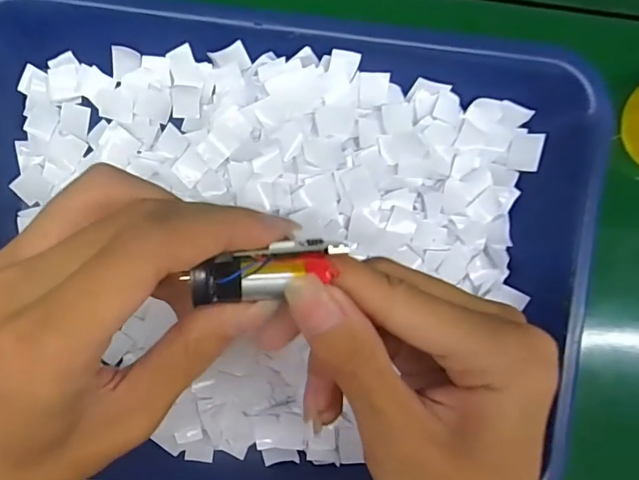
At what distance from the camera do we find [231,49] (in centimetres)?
24.6

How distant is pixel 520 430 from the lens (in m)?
0.15

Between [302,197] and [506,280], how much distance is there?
13.3cm

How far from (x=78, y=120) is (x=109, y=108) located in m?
0.02

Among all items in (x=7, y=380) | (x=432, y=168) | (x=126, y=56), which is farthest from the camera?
(x=432, y=168)

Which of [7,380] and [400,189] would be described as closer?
[7,380]

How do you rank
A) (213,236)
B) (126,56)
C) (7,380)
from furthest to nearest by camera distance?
(126,56) > (213,236) > (7,380)

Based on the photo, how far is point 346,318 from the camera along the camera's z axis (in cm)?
14.6

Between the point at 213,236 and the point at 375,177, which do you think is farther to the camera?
the point at 375,177

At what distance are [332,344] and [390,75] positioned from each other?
174 millimetres

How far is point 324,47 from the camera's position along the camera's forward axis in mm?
253

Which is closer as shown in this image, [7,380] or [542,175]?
[7,380]

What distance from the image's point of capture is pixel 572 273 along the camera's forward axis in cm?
27.9

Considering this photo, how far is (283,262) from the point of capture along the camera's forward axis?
0.15 metres

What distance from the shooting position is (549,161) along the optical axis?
0.29 meters

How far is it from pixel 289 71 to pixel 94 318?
183 millimetres

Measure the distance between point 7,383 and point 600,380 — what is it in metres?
0.35

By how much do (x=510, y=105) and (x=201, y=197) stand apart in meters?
0.18

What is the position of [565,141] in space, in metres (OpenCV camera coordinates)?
(0.127, -0.050, 0.288)

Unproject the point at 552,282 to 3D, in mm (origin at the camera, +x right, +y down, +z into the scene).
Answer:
(123, 25, 283)

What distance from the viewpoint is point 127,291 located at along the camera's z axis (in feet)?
0.37

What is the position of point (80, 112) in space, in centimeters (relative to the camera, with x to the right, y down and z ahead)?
(-13.3, -7.0, 24.9)

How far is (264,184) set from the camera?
9.72 inches
